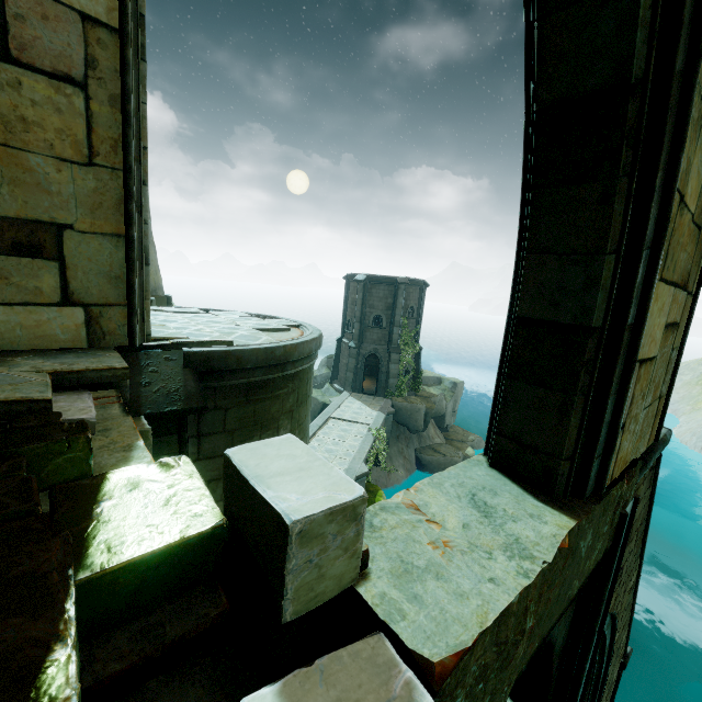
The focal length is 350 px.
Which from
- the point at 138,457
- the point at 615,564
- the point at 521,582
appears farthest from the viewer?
the point at 615,564

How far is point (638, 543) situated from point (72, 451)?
671 cm

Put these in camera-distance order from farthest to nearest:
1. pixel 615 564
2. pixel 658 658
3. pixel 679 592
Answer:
pixel 679 592, pixel 658 658, pixel 615 564

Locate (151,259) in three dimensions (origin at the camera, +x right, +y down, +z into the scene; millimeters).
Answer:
(-7232, -3327, 12750)

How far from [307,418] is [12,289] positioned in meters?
5.10

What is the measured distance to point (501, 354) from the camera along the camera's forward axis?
2.73 meters

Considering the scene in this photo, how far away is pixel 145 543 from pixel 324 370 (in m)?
34.5

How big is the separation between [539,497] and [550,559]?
21.9 inches

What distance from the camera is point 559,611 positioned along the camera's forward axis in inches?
89.5

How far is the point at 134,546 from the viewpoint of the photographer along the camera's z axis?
4.49ft

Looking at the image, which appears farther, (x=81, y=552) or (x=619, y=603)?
(x=619, y=603)

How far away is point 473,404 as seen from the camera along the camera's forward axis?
68500mm

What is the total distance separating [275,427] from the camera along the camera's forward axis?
6109 millimetres

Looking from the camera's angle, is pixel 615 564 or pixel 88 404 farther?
pixel 615 564

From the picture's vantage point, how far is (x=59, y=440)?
2014mm

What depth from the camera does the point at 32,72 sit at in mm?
3184

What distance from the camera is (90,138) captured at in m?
3.53

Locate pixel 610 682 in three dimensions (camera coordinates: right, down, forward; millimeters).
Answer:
(5035, 6440, 6812)

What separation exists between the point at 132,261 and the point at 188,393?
1656mm

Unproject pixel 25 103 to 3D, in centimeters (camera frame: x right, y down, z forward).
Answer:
(-296, -225, 320)

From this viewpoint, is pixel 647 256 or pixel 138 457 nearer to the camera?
pixel 647 256

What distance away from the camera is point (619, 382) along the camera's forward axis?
2348mm

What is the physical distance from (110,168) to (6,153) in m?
0.79
